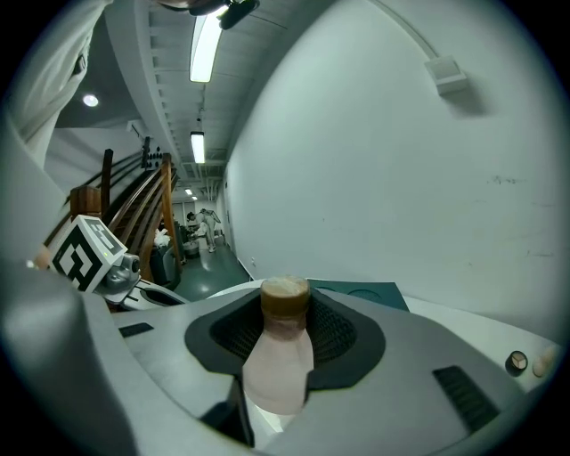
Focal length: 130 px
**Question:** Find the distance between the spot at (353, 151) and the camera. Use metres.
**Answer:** 0.41 meters

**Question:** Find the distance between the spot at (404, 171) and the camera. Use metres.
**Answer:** 0.28 meters

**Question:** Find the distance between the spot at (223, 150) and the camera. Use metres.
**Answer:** 3.01 meters

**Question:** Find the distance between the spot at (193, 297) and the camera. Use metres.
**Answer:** 1.71 meters

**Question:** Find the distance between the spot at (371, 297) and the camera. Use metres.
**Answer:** 0.24 meters

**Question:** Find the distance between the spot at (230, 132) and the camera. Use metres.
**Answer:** 2.31 meters

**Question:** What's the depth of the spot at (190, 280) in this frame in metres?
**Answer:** 2.25 meters

